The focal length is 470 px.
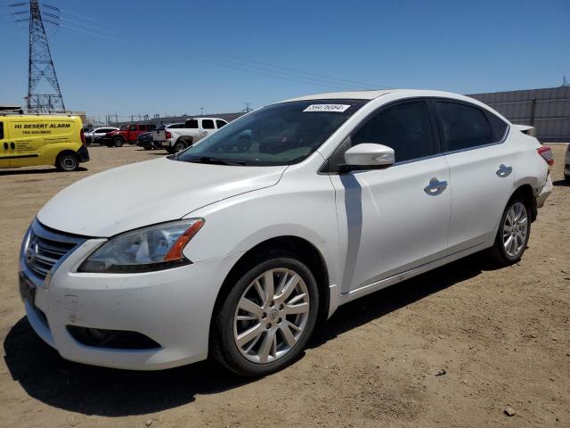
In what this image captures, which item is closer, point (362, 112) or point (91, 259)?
point (91, 259)

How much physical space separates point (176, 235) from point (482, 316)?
2.48 meters

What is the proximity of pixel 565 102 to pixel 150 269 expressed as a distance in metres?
29.6

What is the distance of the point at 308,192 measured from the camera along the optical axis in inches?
111

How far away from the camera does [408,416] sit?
2.41m

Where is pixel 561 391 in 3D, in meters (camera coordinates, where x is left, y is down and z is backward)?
(-1.53, 0.98, -2.61)

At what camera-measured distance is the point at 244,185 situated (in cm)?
266

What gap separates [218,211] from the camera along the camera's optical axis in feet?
8.05

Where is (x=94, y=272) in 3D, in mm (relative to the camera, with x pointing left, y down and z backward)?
(937, 287, -2320)

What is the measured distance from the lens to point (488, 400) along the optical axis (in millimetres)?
2535

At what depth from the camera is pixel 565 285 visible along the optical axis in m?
4.17

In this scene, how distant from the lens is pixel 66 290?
2332 millimetres

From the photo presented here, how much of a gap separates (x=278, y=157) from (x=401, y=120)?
1077 mm

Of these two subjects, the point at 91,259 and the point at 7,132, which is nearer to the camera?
the point at 91,259

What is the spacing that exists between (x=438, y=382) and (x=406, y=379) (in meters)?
0.18

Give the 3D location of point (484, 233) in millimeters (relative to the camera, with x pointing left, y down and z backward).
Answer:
(-1759, 168, -4145)

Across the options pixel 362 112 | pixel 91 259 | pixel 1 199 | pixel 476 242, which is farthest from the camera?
pixel 1 199

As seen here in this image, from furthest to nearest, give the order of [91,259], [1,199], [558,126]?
[558,126] > [1,199] > [91,259]

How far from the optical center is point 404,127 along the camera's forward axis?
3582mm

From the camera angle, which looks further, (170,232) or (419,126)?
(419,126)

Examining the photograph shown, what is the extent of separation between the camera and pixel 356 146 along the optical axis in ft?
9.63

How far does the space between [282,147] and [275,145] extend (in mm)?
86

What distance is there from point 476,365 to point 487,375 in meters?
0.13
